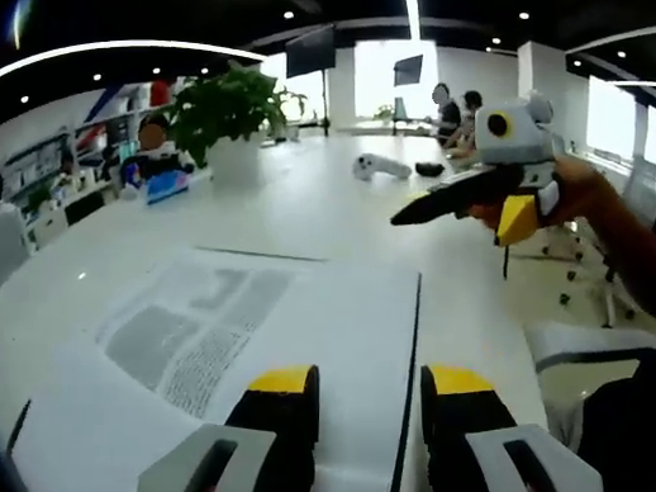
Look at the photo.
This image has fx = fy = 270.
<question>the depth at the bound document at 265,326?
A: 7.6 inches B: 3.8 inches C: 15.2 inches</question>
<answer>A</answer>
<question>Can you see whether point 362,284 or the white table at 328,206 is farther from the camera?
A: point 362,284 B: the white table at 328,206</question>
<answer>B</answer>
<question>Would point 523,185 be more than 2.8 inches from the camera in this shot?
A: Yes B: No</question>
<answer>A</answer>
